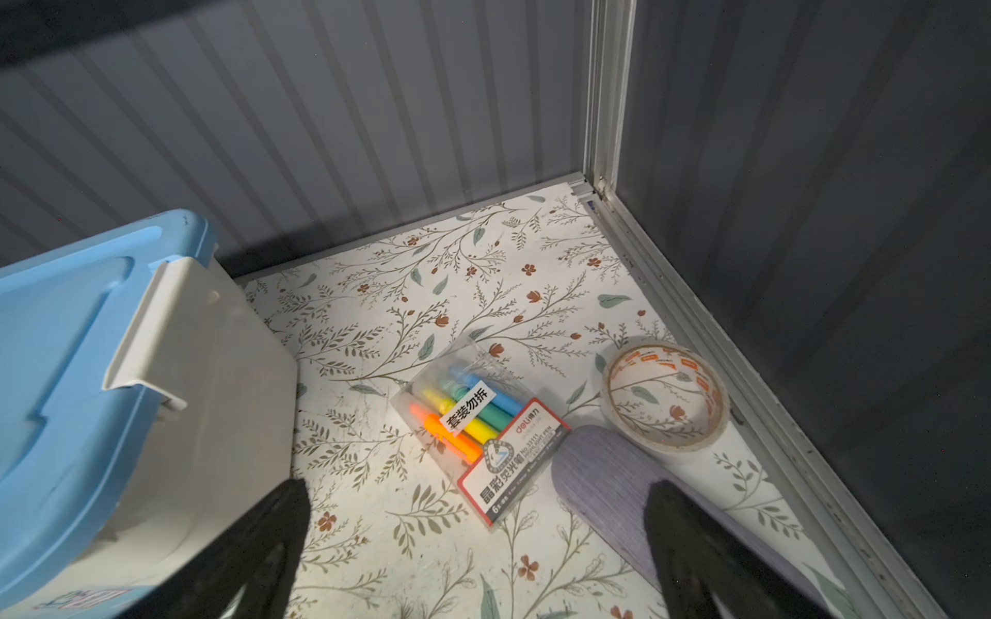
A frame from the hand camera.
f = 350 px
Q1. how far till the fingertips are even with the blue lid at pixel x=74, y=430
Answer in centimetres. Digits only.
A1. 6.1

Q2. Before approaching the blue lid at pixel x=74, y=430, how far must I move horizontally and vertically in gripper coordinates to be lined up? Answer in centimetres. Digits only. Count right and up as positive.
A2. (-18.9, -3.8)

